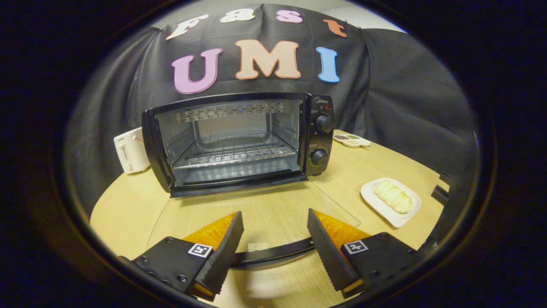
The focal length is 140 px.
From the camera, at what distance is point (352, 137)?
0.592m

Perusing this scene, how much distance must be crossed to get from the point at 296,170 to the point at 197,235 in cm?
23.1

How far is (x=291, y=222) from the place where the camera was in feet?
0.650

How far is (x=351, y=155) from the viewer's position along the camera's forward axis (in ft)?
1.402

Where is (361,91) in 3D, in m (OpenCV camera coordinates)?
(0.638, -0.579, 0.779)

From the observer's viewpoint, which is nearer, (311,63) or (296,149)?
(296,149)

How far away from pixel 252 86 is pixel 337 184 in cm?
64.9

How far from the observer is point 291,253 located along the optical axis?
0.401 feet

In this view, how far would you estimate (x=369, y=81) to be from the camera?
734mm

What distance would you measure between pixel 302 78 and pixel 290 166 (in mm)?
662

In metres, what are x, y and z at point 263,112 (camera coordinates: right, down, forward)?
(-0.025, -0.107, 0.261)

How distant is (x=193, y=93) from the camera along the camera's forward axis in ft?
1.814

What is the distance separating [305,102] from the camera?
0.222 metres

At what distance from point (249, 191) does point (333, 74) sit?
0.901 meters

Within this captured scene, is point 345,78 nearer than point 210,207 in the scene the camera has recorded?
No

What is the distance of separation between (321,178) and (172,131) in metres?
0.335

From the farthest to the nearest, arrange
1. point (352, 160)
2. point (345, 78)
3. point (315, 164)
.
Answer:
point (345, 78), point (352, 160), point (315, 164)

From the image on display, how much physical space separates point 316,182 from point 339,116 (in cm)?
74.8

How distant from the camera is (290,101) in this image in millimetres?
215

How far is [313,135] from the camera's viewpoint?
250mm

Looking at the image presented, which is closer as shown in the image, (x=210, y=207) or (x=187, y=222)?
(x=187, y=222)

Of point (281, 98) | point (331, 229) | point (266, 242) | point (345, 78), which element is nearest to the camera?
point (331, 229)

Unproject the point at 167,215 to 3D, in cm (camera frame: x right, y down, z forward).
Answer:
(-20.5, 12.2, 18.3)
